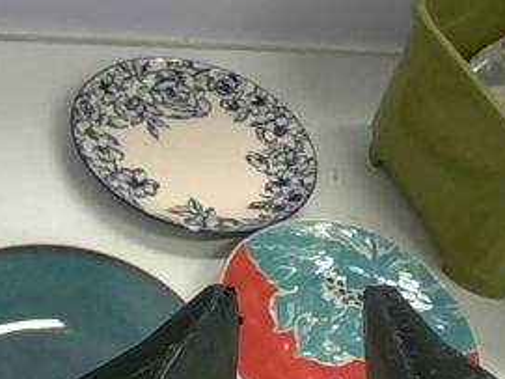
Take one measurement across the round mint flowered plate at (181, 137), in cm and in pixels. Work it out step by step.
Real span ≈ 21.6 cm
Edges: (73, 105), (314, 185)
Span in the image = √((314 - 73)² + (185 - 105)²) = 254 px
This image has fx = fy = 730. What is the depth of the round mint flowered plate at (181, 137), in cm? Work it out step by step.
Distance from the camera = focal length · real span / span in the image = 730 · 21.6 / 254 = 62.1 cm
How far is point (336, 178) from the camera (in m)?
0.704
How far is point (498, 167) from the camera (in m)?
0.583
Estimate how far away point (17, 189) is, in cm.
55.7
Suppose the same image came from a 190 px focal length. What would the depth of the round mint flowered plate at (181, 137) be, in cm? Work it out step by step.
Distance from the camera = focal length · real span / span in the image = 190 · 21.6 / 254 = 16.2 cm
